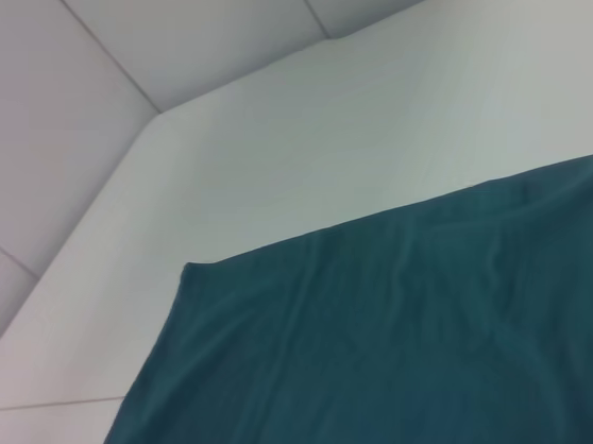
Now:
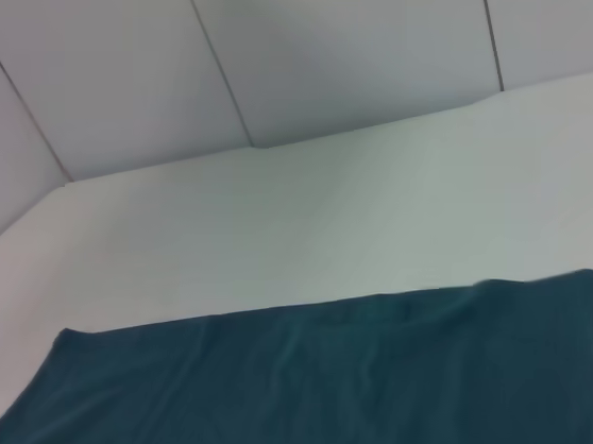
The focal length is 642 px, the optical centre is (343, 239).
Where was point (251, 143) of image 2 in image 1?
[325, 36]
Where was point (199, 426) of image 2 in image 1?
[330, 343]
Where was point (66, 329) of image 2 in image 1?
[189, 263]
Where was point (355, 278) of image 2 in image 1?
[462, 166]
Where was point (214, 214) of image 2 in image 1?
[302, 121]
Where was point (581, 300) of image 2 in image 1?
out of view
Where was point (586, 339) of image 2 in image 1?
out of view
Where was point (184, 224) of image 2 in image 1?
[275, 138]
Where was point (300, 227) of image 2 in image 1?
[392, 120]
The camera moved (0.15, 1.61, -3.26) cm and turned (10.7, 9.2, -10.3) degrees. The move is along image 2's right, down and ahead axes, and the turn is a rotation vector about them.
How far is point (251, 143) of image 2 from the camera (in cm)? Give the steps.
Match in image 1: (325, 36)
Lens distortion: small
With the camera's turn undone = (325, 36) rotated by (-10.7, -9.2, 10.3) degrees = (249, 151)
Parallax in y = 151 - 143 = 8 px, too small to triangulate
Depth by eye ~ 99.6 cm
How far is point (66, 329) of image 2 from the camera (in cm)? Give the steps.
Match in image 1: (189, 263)
Lens distortion: small
With the camera's turn undone = (189, 263) rotated by (-10.7, -9.2, 10.3) degrees = (57, 349)
Parallax in y = 349 - 329 = 20 px
Pixels from centre = 349 - 239 = 110 px
Depth = (focal length * move down - pixels from centre * move ahead) / parallax = (642 * 1.61 - 110 * (-3.26)) / 20 = (1033.62 - (-358.6)) / 20 = 1392.22 / 20 = 69.6 cm
